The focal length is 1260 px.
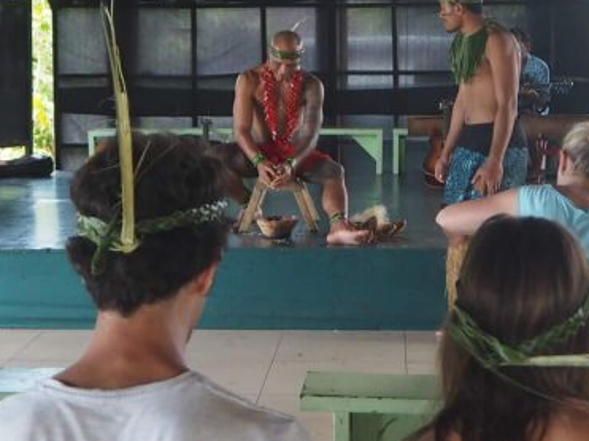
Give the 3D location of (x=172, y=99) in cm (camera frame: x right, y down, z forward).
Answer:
(-100, -99, 1030)

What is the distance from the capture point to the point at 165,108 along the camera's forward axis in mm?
10300

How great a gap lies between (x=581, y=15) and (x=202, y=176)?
8825 millimetres

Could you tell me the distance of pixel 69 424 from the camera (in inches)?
54.1

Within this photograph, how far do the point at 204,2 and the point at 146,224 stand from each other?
8868mm

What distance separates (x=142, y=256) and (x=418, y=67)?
8853 mm

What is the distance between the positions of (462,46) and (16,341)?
8.02ft

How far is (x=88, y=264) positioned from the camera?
1526mm

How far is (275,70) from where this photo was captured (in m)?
6.36

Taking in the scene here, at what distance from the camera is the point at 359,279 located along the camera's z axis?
19.7 ft

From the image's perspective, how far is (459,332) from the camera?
1.47 meters

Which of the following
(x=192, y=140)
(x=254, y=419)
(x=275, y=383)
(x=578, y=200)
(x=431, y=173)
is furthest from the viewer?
(x=431, y=173)

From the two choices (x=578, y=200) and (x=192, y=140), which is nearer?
(x=192, y=140)

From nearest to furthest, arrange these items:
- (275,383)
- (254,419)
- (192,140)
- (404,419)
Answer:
(254,419) < (192,140) < (404,419) < (275,383)

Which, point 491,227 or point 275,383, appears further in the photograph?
point 275,383

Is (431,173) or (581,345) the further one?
(431,173)

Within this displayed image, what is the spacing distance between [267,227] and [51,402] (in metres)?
4.83

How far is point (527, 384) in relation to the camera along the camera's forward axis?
1450mm

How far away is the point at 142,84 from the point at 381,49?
1999 millimetres

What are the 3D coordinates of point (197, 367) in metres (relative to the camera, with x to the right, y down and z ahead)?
(-0.39, 0.60, 5.23)

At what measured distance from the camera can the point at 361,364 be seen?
5.34 meters

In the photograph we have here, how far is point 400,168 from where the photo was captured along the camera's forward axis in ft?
30.8

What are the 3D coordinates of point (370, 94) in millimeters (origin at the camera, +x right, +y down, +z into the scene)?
(620, -1025, 10177)
